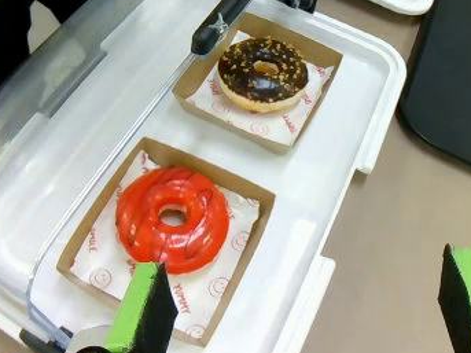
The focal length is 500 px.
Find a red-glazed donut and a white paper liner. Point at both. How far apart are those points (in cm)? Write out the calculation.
Red-glazed donut: at (187, 246), depth ≈ 38.5 cm
White paper liner: at (105, 267), depth ≈ 38.3 cm
Difference across the image ≈ 7.3 cm
Depth difference = 38.5 - 38.3 = 0.2 cm
Straight-line distance = √(difference across the image² + depth difference²) = √(7.3² + 0.2²) = 7.3 cm
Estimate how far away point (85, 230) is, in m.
0.396
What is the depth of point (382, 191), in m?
0.483
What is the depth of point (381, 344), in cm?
39.1
